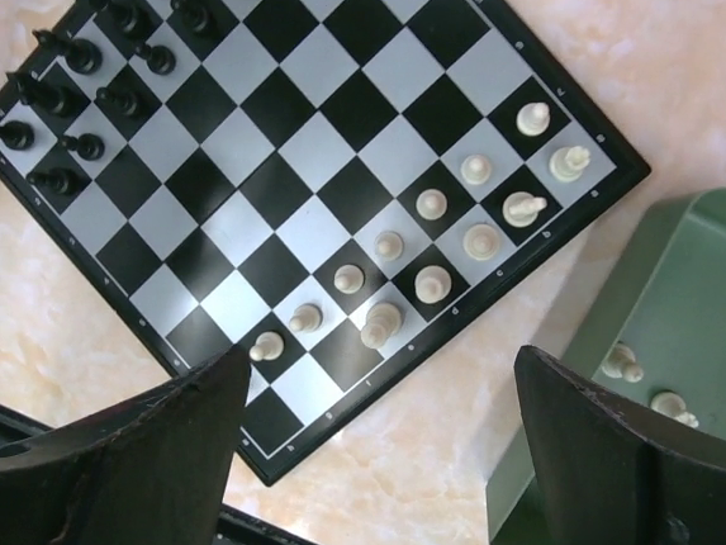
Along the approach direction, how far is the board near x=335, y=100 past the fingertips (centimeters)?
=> It's 16.8 cm.
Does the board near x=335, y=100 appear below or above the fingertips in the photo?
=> In the photo, the board near x=335, y=100 is above the fingertips.
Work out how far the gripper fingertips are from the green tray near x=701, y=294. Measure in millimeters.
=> Looks like 209 mm.
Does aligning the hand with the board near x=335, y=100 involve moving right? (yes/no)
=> no
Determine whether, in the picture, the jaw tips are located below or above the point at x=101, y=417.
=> In the picture, the jaw tips are above the point at x=101, y=417.
